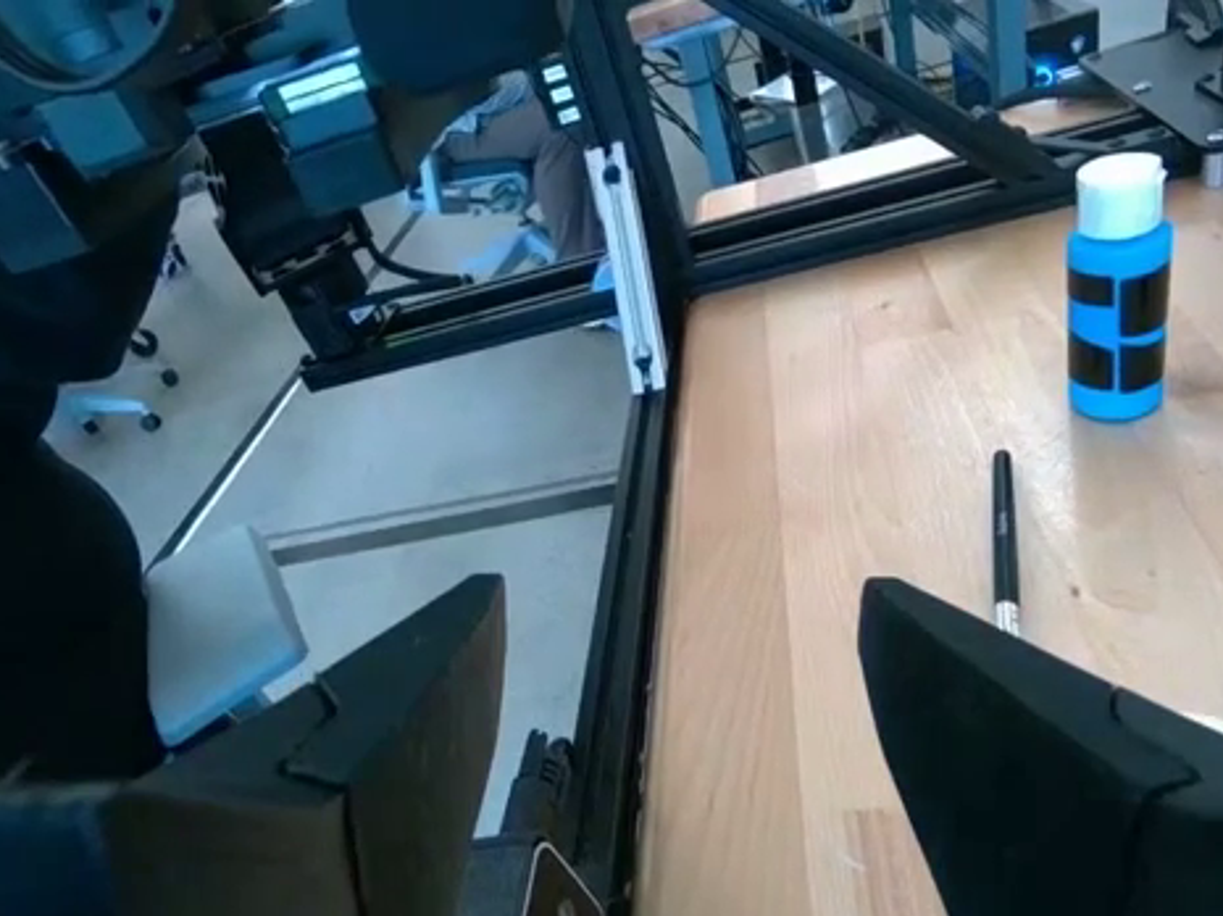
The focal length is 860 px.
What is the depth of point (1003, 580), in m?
0.290
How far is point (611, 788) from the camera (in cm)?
27.7
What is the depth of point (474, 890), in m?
0.204
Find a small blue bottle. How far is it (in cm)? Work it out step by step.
Position in the image: (1121, 246)
Opposite edges: (1120, 156), (1120, 419)
Apparent size = 419 − 156 = 263 px
Physical size ≈ 10.0 cm
Distance from the camera = focal length × physical size / apparent size = 860 × 10.0 / 263 = 32.7 cm
